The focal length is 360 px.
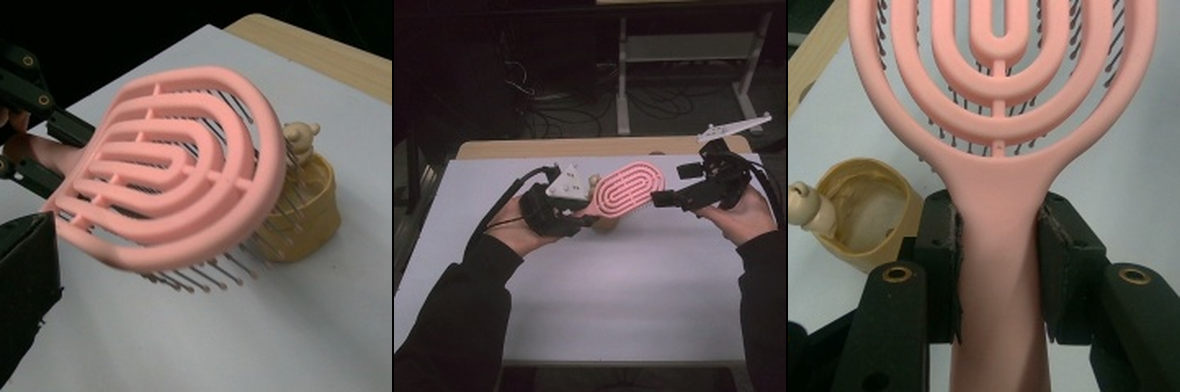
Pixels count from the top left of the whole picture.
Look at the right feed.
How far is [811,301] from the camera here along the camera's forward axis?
0.284m

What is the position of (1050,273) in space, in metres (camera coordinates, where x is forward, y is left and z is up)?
(0.072, -0.013, -0.016)

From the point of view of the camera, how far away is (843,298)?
0.281m

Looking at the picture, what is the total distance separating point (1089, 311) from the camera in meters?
0.066

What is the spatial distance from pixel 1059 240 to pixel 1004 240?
0.047 ft

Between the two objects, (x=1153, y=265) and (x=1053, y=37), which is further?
(x=1153, y=265)

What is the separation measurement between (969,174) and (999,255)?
1.9cm

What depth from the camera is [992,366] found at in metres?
0.074

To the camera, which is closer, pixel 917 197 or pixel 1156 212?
pixel 917 197

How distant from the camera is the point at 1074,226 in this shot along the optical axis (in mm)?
72

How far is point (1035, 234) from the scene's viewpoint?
0.081 meters

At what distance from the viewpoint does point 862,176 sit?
25.6 cm

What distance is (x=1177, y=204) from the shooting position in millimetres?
269

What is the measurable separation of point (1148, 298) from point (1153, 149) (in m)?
0.266

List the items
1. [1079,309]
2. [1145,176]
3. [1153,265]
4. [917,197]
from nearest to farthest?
[1079,309] → [917,197] → [1153,265] → [1145,176]

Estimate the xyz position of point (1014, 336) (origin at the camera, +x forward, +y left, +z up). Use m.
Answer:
(0.075, -0.006, -0.030)

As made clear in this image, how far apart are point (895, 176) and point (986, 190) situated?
168mm
